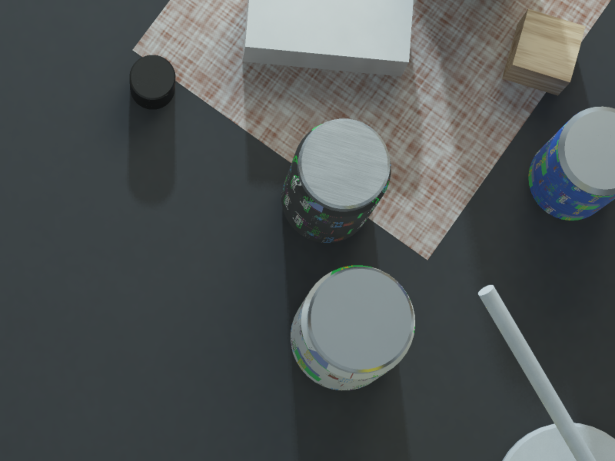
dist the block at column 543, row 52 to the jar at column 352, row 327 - 0.3 metres
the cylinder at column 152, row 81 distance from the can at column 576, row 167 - 0.3 metres
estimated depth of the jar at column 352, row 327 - 1.4 metres
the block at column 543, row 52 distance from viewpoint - 1.5 metres
